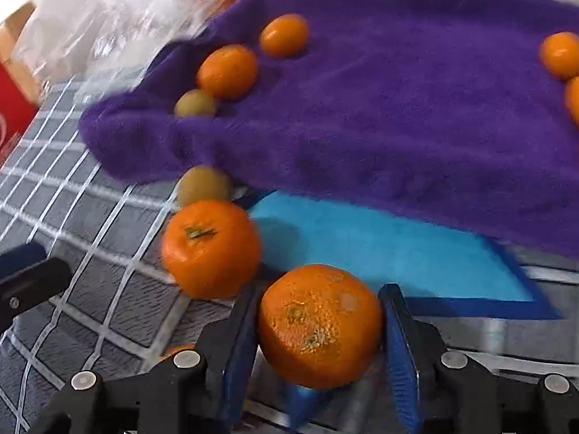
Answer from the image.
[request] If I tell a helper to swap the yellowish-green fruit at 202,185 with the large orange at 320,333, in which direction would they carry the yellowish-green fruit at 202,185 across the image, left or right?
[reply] right
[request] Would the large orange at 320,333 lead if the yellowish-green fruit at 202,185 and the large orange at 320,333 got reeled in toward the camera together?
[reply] yes
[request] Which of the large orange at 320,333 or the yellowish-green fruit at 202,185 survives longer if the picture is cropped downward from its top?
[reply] the large orange
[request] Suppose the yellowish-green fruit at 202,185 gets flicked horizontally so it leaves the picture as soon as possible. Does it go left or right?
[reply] left
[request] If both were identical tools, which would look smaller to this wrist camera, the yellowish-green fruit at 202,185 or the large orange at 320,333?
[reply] the yellowish-green fruit
